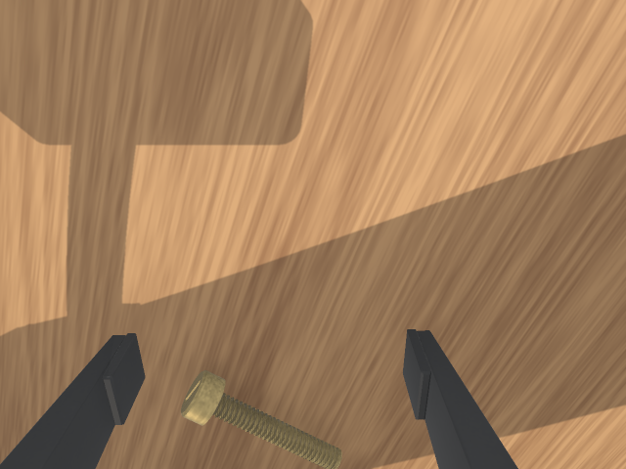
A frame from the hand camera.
**In the eye-in-hand camera, how far vertically is the spot at pixel <332, 361> from the gripper's approach line? Roughly is fine. Don't use digits.**
two centimetres down

**the bolt near <253, 420> relative to the jaws, all three axes please
Roughly is fine. Don't use digits.**
one centimetre to the left; three centimetres down; one centimetre forward

**What is the up/down distance the TCP must travel in the tool frame to align with the spot at pixel <117, 15>? Roughly is fine. Don't use digits.**
eight centimetres up

**how far ahead of the gripper tips is the spot at pixel <332, 361> along its axis
Roughly is fine. Don't use digits.**
two centimetres

**Which way and how far, on each of its three axes, should the hand travel to reach the spot at pixel <591, 200>? Roughly is fine. Don't use digits.**
nine centimetres to the right; four centimetres up; two centimetres forward

